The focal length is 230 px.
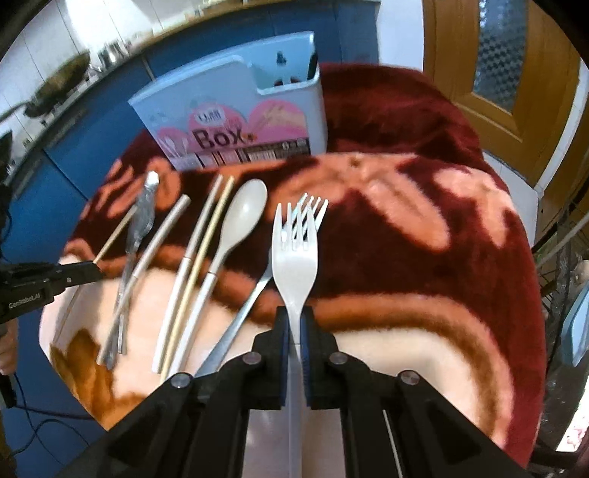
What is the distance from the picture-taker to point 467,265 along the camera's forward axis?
12.2cm

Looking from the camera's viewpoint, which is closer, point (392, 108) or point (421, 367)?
point (421, 367)

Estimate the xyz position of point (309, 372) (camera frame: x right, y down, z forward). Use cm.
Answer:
(0.5, 4.6, 7.1)

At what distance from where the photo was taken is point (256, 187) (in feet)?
0.577

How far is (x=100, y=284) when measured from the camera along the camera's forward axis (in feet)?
0.587

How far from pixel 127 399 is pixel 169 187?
0.703ft

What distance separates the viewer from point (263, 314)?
0.134m

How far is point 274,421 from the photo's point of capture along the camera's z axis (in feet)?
0.322

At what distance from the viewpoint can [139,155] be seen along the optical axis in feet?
1.048

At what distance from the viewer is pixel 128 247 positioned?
18.2 centimetres

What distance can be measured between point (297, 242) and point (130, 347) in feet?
0.506

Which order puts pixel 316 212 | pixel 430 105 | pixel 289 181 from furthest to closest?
pixel 430 105 → pixel 289 181 → pixel 316 212

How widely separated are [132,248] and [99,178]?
0.575 metres

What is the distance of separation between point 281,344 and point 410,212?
126 mm

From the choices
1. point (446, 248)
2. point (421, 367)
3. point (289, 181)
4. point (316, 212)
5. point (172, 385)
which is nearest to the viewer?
point (172, 385)

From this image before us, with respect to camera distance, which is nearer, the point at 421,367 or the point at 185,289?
the point at 421,367

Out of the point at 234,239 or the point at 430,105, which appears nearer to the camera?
the point at 234,239

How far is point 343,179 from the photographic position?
18.0 cm

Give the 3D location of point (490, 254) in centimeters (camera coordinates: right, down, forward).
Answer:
(13.9, 0.8, 12.1)

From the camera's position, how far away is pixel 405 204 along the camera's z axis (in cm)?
15.6

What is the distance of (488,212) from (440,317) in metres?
0.102

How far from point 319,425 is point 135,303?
16.6 cm

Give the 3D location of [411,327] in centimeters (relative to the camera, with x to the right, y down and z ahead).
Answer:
(6.6, 4.9, 11.2)
